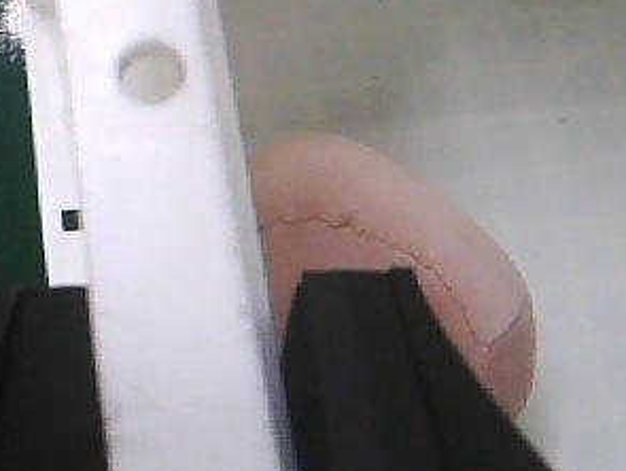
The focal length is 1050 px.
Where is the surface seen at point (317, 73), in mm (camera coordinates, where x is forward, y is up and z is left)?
(344, 53, -2)

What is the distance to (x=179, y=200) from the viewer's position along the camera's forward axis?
9.7 centimetres

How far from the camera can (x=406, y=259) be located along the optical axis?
0.254 metres

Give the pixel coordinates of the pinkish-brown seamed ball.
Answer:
(393, 257)

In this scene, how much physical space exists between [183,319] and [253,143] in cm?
24.1

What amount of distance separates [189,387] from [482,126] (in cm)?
27.3

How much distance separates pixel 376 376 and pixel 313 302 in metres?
0.010

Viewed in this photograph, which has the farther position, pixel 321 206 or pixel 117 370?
pixel 321 206

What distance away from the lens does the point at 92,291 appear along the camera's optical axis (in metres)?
0.094

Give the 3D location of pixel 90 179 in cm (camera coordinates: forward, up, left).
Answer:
(9.6, 0.5, 2.1)

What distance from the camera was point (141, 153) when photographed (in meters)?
0.098

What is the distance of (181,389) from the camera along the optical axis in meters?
0.091

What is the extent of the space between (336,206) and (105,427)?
0.175 metres

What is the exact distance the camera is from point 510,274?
0.878 ft

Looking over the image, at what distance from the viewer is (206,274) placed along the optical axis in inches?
3.75

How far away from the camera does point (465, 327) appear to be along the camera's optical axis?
25.4cm

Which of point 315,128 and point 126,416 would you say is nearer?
point 126,416

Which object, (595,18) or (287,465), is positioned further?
(595,18)
